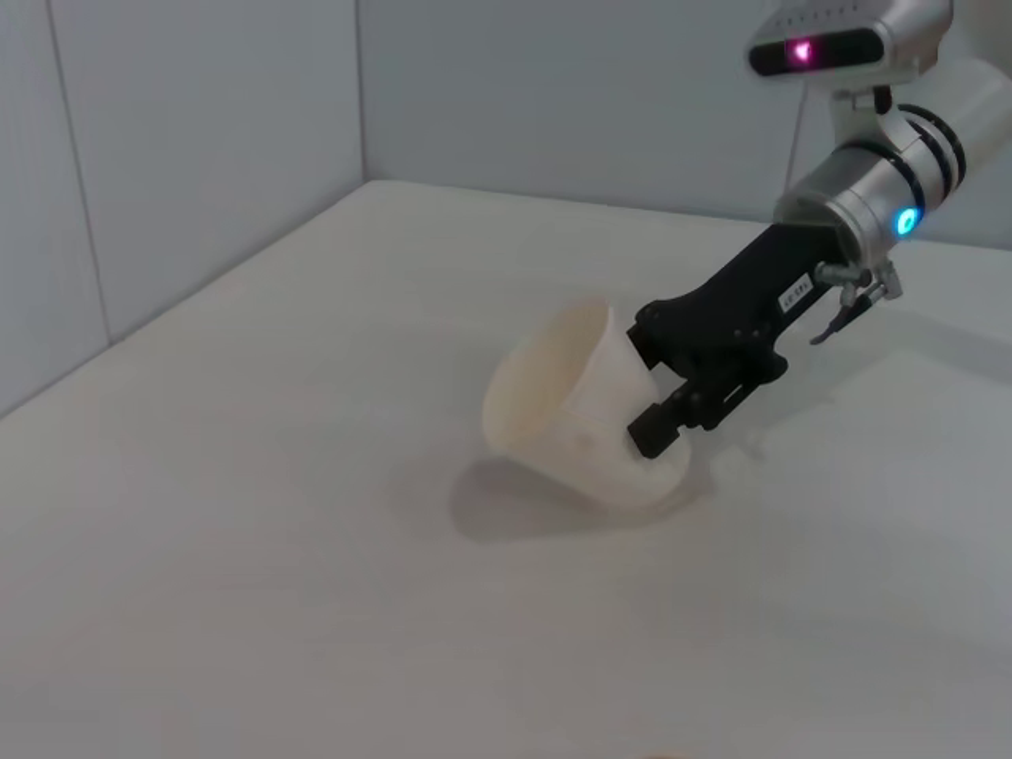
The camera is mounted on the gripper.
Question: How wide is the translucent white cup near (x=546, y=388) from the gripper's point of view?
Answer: About 7.3 centimeters across.

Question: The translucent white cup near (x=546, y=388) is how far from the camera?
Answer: Roughly 47.3 centimeters from the viewpoint.

